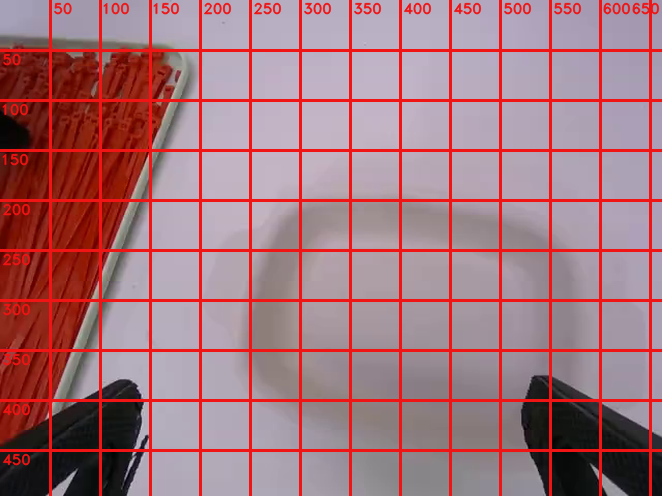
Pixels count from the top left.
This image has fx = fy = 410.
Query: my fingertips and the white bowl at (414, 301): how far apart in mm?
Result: About 175 mm.
